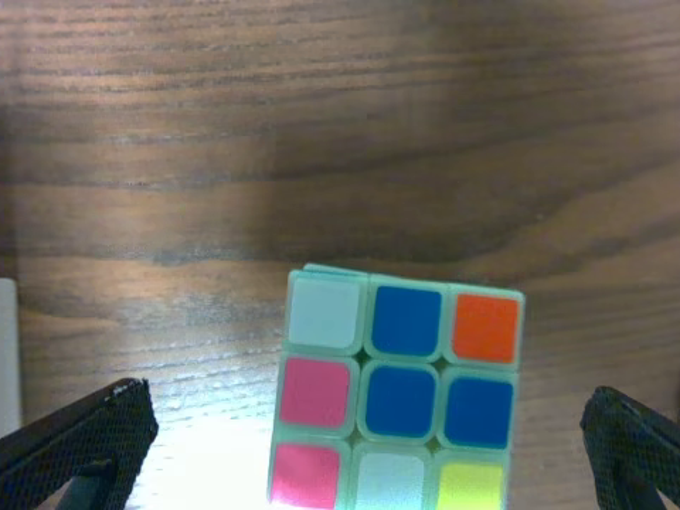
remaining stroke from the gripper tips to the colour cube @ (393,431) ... 0.6 centimeters.
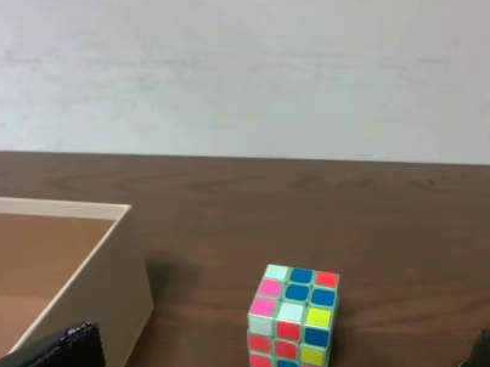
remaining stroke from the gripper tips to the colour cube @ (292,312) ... 13.7 centimeters.
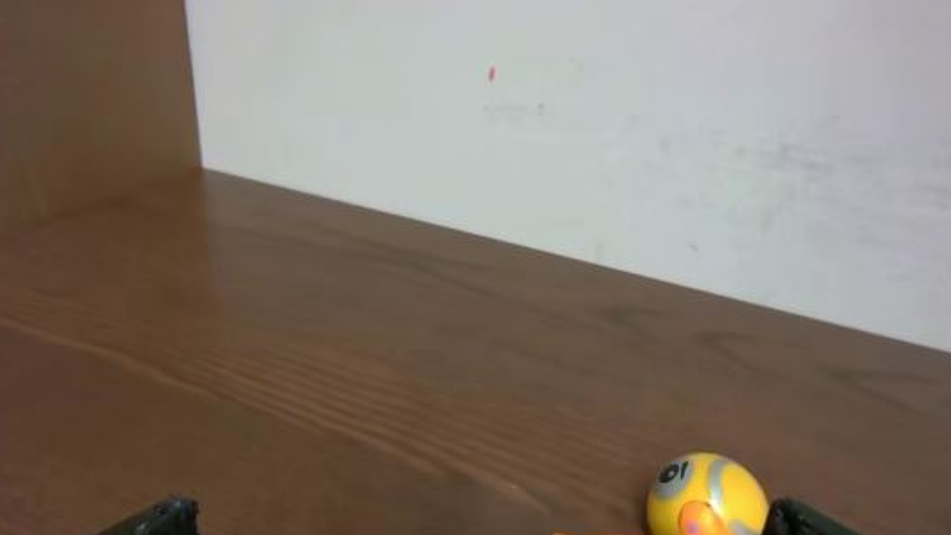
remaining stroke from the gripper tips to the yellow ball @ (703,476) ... 15.0 centimeters.
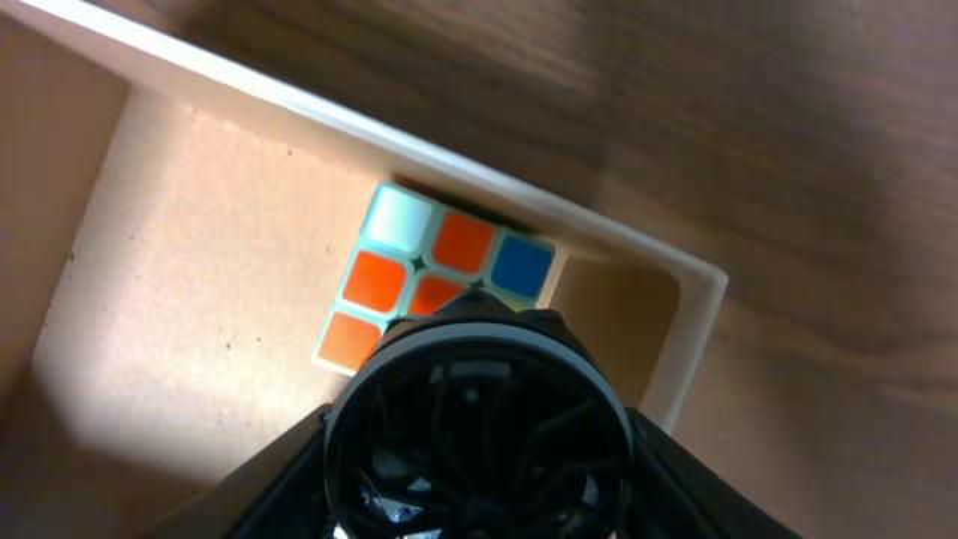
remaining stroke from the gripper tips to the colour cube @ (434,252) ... 6.0 centimeters.
